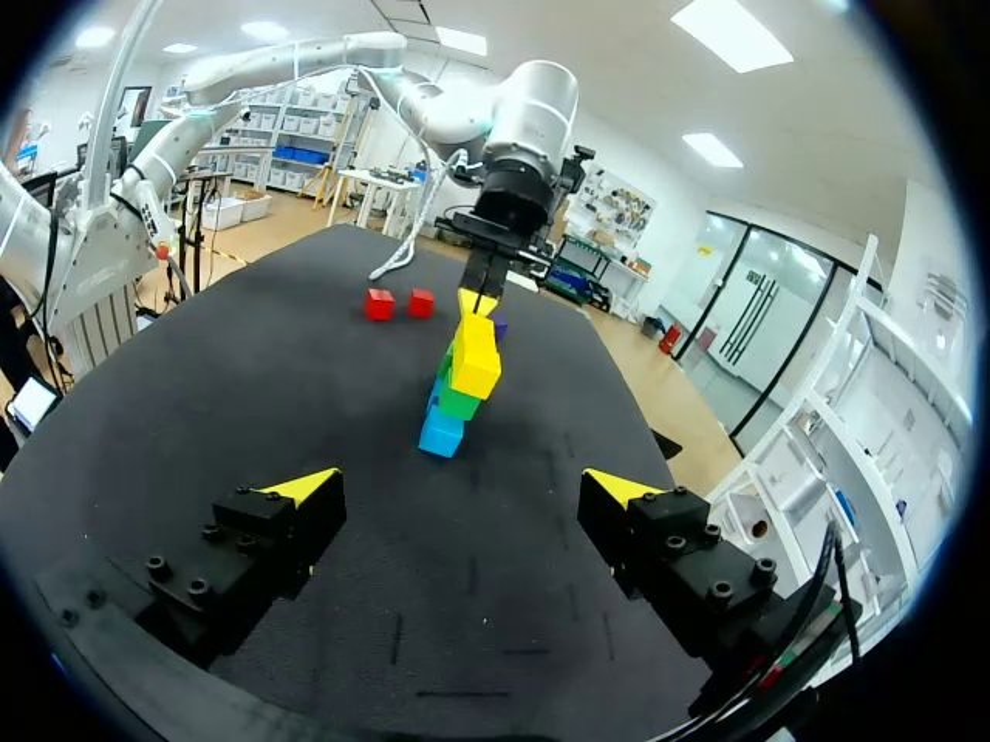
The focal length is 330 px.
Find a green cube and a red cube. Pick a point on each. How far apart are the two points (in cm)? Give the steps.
Green cube: at (458, 405), depth: about 26.8 cm
Red cube: at (379, 302), depth: about 40.6 cm
Difference in the image plane: about 15.6 cm
Depth difference = 40.6 - 26.8 = 13.8 cm
Distance = sqrt(difference in the image plane^2 + depth difference^2) = sqrt(15.6^2 + 13.8^2) = 20.8 cm
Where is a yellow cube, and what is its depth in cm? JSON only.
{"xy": [475, 351], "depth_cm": 26.1}
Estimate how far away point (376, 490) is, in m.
0.222
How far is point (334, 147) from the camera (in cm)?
336.8
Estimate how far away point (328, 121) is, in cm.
316.3
